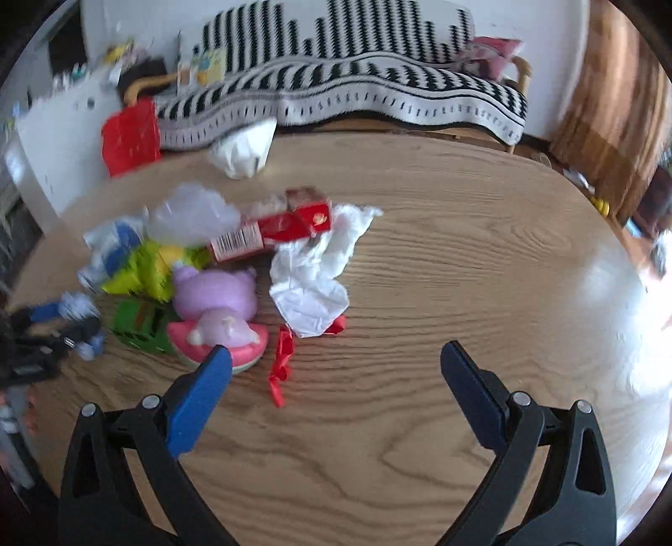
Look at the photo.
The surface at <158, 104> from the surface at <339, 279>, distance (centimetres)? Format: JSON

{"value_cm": 115.7}

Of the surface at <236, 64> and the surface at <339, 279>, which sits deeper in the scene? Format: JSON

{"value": "surface at <236, 64>"}

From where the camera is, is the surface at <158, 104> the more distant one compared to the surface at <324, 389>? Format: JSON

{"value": true}

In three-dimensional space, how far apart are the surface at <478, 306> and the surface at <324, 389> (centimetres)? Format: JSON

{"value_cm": 12.0}

